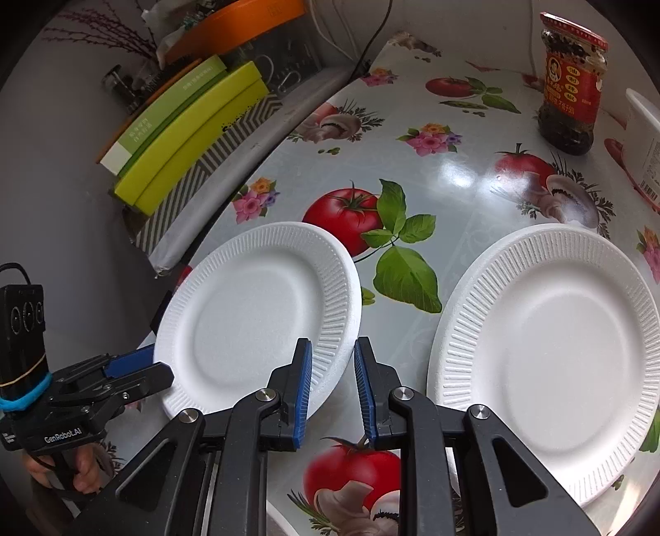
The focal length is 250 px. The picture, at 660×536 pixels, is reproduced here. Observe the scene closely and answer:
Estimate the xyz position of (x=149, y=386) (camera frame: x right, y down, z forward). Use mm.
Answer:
(-118, 70, 125)

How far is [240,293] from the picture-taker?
0.578ft

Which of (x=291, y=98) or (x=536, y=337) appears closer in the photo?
(x=536, y=337)

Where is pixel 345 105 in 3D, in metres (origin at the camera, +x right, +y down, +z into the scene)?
(0.020, -0.218, 0.263)

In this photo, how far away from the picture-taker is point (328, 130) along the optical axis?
0.831 ft

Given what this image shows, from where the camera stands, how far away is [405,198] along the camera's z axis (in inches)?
7.02

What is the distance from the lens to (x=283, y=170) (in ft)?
0.813

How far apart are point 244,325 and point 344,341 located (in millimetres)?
76

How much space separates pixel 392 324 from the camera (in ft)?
0.477

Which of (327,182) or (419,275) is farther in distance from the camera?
(327,182)

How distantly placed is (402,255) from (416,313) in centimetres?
4.0

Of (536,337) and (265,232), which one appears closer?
(536,337)

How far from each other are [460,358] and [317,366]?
7.5 cm

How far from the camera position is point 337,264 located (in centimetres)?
14.6

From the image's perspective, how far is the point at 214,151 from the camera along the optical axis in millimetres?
312

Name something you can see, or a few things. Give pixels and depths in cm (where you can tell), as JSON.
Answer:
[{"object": "white tub", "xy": [643, 140]}, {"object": "white foam plate", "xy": [255, 313], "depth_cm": 16.5}, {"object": "tomato-print table", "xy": [433, 185], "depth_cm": 17.4}, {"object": "chilli sauce jar", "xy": [571, 82]}]

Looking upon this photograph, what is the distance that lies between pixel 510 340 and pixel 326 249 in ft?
0.396

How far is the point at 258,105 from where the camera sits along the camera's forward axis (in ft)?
1.052
